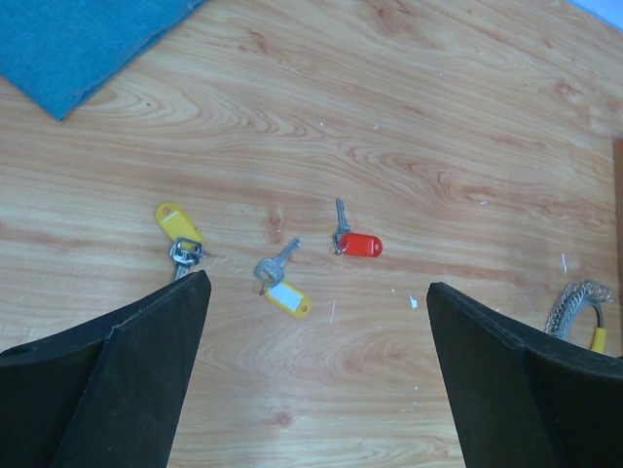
Operator: With a dark bar growing down from the image's top, would the yellow tag at (173, 219) stay uncovered longer than the yellow-tagged key at (282, 294)?
Robot: no
Operator: If you subtract the horizontal image position of the yellow-tagged key at (282, 294) from that of the yellow tag at (173, 219), measured from the left edge, is the result positive?
Robot: no
Operator: Seen from in front of a backlit sign showing this photo, does the yellow tag at (173, 219) appear to the left or right of the yellow-tagged key at (282, 294)?
Robot: left
Operator: If you ran np.flipud on the photo, which side would the blue cloth at (63, 48) appear on, right or left?
Robot: left
